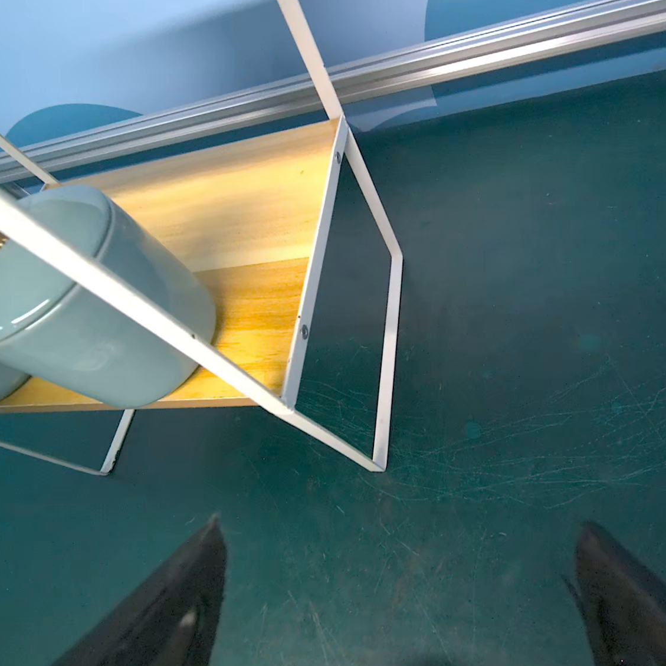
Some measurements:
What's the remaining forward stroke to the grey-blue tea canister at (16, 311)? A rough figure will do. around 0.08 m
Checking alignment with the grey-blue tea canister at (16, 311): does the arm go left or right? left
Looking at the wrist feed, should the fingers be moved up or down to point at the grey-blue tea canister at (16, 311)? up
